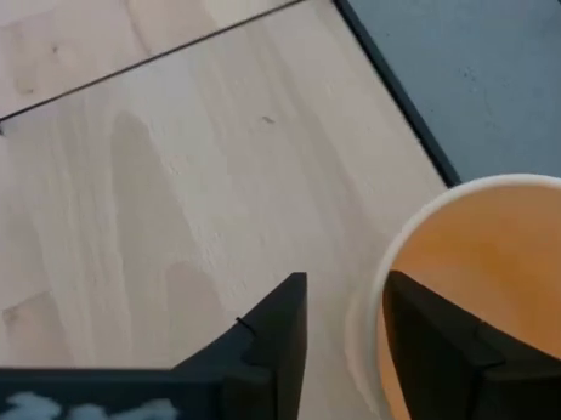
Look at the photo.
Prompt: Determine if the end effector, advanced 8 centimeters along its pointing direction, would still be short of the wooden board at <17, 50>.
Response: yes

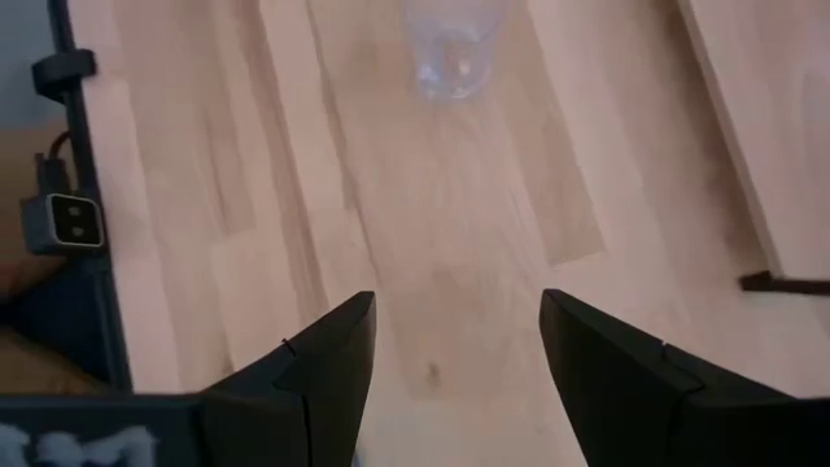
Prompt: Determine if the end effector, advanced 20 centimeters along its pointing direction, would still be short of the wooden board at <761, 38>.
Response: yes

